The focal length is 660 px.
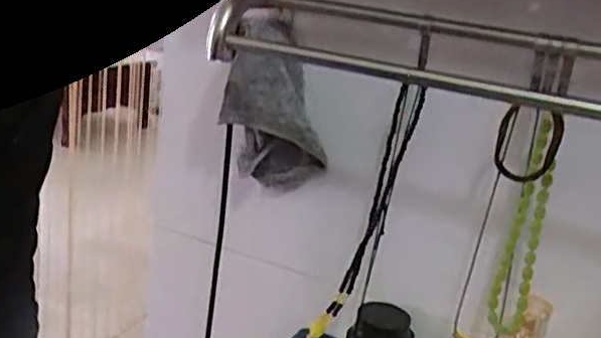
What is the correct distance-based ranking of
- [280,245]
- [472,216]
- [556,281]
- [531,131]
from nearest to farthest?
1. [531,131]
2. [472,216]
3. [556,281]
4. [280,245]

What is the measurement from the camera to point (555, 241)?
0.769 meters

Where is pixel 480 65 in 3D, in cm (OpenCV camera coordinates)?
(17.1, -9.8, 62.9)

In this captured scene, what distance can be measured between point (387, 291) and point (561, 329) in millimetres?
197

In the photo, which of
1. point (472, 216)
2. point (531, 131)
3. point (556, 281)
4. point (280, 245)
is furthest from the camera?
point (280, 245)

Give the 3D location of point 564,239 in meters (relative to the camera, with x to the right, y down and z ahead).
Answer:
(0.305, 0.082, 0.769)

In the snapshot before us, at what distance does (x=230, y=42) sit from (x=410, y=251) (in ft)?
1.054

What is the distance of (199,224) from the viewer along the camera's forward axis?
0.803m

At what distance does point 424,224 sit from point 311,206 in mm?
144

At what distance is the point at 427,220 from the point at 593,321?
200 millimetres

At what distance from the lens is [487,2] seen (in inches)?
26.97

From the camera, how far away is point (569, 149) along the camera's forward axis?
2.216ft

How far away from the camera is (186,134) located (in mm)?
810

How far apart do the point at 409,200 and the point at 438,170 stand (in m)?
0.064

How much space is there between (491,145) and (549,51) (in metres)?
0.101

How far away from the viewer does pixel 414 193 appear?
0.757m

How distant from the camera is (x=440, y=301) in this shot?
2.367ft

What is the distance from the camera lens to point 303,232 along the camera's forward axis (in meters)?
0.820

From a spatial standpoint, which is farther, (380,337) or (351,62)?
(380,337)

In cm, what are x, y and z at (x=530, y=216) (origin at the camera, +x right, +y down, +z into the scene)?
(21.4, 4.5, 61.9)

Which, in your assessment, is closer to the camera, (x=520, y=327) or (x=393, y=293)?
(x=520, y=327)

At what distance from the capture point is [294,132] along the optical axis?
714mm
